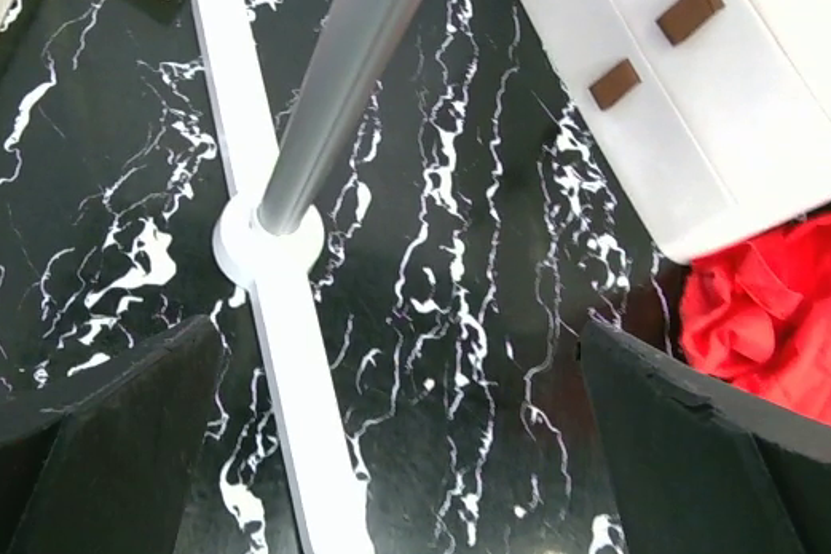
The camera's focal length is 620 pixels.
Question: you're the gripper. is the red garment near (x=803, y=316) less than 0.2 m from your fingertips?
Answer: no

